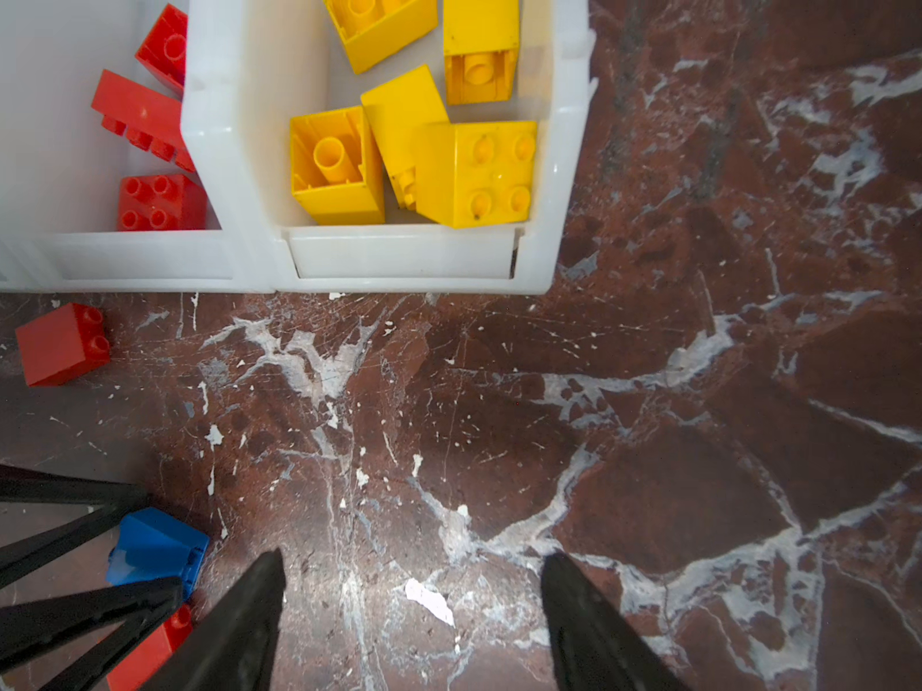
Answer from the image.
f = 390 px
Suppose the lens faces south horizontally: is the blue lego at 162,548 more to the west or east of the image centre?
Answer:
east
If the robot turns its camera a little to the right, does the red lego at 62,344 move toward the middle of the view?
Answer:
no
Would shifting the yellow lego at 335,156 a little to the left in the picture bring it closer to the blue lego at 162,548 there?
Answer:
yes
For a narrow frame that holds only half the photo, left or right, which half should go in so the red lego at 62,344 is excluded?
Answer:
right
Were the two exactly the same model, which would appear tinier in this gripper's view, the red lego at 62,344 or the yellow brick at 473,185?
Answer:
the red lego
